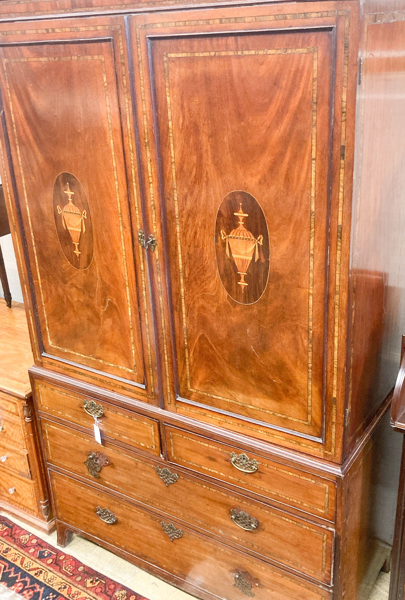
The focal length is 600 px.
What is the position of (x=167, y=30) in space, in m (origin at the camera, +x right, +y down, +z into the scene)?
(-0.08, -0.66, 1.46)

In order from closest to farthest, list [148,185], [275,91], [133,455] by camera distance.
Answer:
[275,91] → [148,185] → [133,455]

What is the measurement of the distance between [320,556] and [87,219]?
123 cm

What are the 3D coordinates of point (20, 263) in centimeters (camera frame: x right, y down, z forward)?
(-64, -13, 210)

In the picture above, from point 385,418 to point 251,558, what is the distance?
0.66 meters

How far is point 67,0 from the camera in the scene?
160cm

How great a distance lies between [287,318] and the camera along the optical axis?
1.57 m

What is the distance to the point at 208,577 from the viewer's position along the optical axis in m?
2.09

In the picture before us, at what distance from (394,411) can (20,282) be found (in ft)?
5.40

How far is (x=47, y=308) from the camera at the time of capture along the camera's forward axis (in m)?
2.11

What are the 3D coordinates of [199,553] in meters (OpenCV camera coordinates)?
(-0.01, 0.88, 2.07)

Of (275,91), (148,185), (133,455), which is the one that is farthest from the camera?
(133,455)

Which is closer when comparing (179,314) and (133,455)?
(179,314)

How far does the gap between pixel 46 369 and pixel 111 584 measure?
34.4 inches

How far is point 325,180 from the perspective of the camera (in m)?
1.37

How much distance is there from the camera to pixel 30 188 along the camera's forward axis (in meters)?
1.93

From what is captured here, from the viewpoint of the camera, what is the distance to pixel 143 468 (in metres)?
2.10

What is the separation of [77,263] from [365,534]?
1311 mm

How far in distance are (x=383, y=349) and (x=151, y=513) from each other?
101 cm

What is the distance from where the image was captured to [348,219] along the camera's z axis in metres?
1.37

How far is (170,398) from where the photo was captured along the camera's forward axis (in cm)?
192

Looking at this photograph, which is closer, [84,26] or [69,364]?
[84,26]

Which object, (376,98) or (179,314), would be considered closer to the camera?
(376,98)
